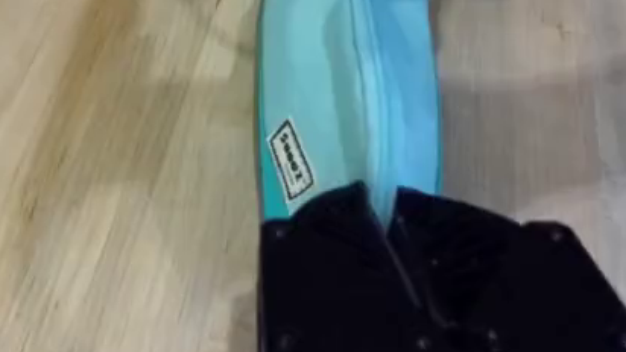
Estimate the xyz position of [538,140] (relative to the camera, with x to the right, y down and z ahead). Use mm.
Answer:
(123, -20, 321)

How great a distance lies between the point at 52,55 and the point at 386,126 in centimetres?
20.8

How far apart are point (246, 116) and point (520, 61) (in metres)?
0.169

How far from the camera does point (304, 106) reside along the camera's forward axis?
0.227 metres

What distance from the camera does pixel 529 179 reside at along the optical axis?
30.9 cm

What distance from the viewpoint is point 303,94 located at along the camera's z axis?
0.228 metres

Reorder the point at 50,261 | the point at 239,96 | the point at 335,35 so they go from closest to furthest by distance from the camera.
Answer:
the point at 335,35, the point at 50,261, the point at 239,96

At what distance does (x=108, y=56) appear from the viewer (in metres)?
0.307

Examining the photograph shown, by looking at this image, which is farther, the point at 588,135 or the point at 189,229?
the point at 588,135

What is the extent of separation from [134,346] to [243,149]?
0.112 m

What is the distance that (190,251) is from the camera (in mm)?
265

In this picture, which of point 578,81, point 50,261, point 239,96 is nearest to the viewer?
point 50,261

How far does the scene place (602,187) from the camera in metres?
0.313

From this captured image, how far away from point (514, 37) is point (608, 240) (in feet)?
0.430

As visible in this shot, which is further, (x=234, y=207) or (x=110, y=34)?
(x=110, y=34)

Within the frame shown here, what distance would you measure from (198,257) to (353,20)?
0.432 ft

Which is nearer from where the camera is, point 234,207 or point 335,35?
point 335,35

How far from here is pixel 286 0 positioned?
238 mm

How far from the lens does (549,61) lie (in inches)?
13.69

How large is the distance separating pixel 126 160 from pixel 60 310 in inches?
3.19

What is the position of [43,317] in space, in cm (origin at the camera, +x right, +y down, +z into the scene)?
(-12.2, 6.5, 24.2)

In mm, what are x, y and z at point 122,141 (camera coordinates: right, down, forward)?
(-102, -18, 285)

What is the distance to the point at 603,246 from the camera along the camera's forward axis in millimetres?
298
